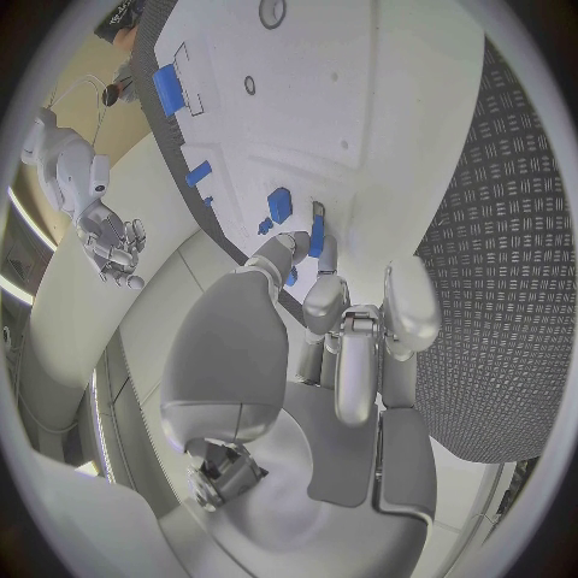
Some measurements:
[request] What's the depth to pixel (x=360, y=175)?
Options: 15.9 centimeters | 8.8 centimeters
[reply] 8.8 centimeters
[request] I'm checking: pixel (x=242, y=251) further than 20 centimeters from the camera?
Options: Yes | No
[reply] Yes
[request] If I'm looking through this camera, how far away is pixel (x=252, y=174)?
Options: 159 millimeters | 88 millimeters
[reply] 159 millimeters
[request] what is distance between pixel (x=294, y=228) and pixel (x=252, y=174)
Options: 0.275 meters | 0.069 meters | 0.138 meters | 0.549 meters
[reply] 0.069 meters
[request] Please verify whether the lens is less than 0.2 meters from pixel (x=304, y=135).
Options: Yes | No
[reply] Yes
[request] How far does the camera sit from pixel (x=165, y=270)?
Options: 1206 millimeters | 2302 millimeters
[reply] 1206 millimeters
